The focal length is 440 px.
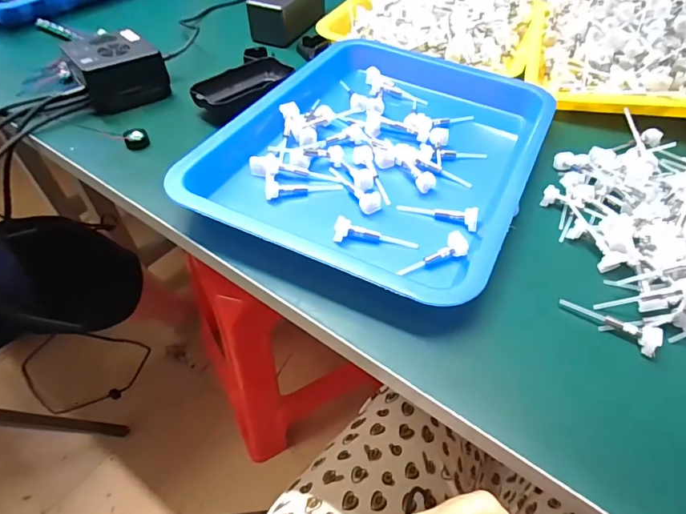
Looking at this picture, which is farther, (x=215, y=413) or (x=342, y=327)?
(x=215, y=413)

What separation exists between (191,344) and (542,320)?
1.013 metres

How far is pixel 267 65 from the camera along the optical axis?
524 mm

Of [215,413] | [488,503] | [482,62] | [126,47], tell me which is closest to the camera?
[488,503]

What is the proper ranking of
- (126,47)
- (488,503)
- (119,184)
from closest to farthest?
(488,503), (119,184), (126,47)

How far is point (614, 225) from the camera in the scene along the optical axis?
0.349 meters

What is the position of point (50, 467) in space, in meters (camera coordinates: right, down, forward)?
(-0.612, 0.444, 0.996)

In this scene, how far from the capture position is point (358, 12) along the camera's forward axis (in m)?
0.602

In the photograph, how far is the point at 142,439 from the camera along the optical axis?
40.99 inches

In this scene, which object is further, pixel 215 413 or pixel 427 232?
pixel 215 413

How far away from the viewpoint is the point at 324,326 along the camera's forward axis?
304 millimetres

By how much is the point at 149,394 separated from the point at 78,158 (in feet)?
2.610

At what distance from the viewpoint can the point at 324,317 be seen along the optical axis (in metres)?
0.310

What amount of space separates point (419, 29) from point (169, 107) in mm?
311

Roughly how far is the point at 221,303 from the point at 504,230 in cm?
46.4

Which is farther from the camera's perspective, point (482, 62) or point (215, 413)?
point (215, 413)

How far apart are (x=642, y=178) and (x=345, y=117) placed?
0.285 metres

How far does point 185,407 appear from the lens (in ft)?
3.581

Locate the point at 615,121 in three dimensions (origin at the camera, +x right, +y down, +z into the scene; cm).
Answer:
(30.2, -15.1, 46.9)

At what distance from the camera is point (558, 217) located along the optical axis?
0.377 meters

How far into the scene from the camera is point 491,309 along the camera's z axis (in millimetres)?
317

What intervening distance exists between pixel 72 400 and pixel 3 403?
0.207 m

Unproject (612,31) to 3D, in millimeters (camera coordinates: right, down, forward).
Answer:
(313, -262, 491)
